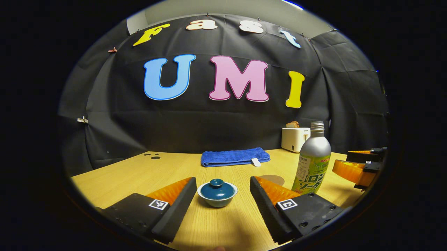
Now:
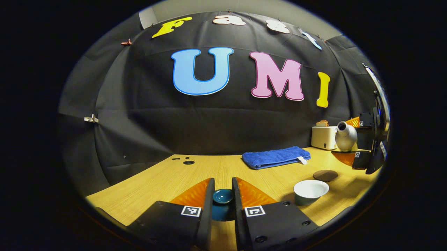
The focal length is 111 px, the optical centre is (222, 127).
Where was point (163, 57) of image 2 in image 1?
[138, 66]
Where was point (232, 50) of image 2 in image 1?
[194, 56]
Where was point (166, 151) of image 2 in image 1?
[141, 148]
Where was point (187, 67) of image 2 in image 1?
[155, 75]
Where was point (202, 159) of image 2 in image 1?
[168, 156]
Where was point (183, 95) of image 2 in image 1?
[151, 100]
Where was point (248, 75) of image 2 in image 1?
[208, 79]
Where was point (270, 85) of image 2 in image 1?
[228, 87]
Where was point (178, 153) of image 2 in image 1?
[151, 150]
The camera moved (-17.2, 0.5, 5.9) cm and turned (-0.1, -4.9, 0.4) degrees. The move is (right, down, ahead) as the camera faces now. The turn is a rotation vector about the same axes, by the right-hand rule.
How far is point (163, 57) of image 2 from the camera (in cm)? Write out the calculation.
Same point in image 1: (138, 66)
Lens distortion: too large to triangulate
Depth by eye ≈ 44.4 cm
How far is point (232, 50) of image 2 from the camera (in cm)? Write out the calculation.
Same point in image 1: (194, 56)
Lens distortion: too large to triangulate
Depth by eye ≈ 47.3 cm
